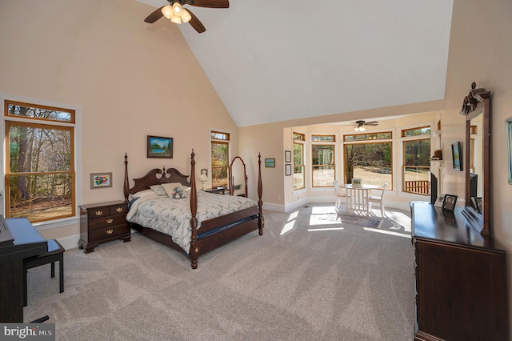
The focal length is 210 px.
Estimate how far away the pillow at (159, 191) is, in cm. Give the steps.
Edges: (153, 185), (166, 196)
Physical span ~ 37.7 cm
Span in the image = sqrt((166 - 153)**2 + (196 - 185)**2) = 17 px
Depth = focal length * physical span / span in the image = 210 * 37.7 / 17 = 465.7 cm
